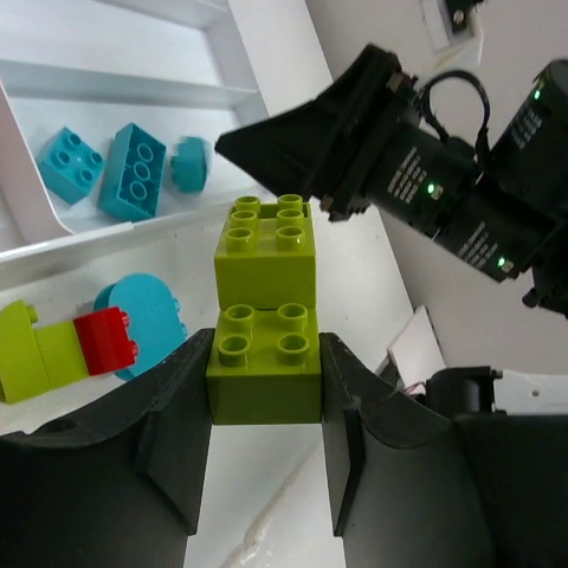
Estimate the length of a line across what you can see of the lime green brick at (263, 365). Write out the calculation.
Real span ≈ 3.4 cm
Edge pixels: (262, 312), (265, 423)
Span in the image = √((265 − 262)² + (423 − 312)²) = 111 px
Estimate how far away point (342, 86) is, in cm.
26.1
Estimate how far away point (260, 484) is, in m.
0.377
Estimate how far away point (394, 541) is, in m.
0.060
